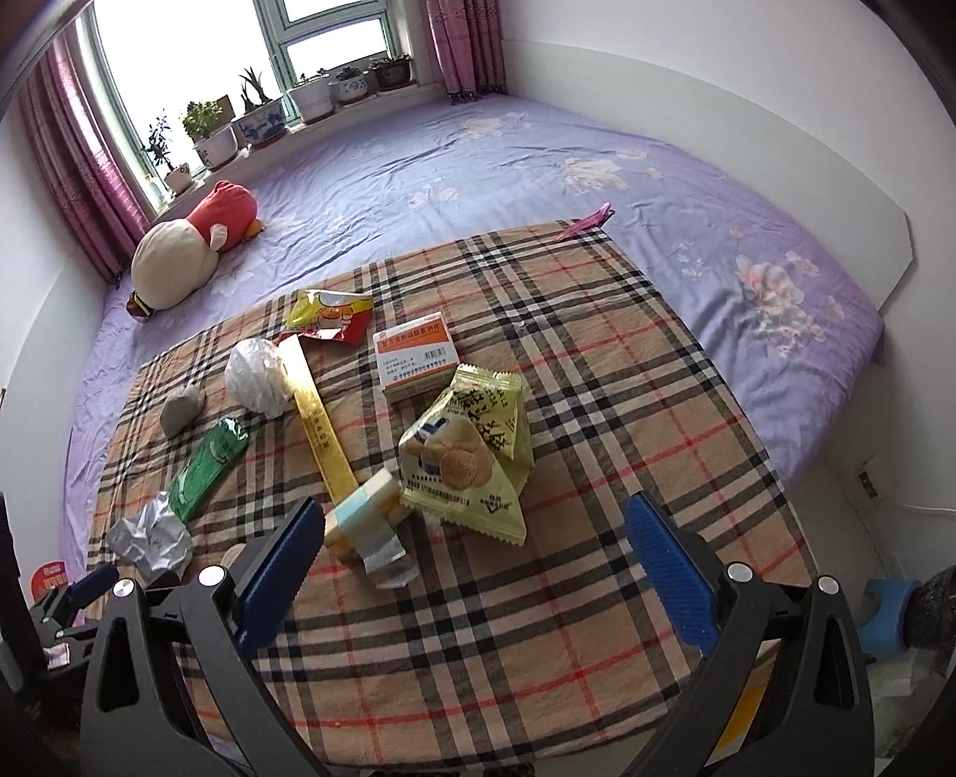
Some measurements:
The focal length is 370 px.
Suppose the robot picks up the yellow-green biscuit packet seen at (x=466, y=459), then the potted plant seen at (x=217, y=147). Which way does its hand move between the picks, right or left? left
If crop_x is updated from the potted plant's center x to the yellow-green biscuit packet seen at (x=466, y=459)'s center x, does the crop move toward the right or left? right
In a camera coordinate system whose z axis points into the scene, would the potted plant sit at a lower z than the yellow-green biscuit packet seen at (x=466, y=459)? no
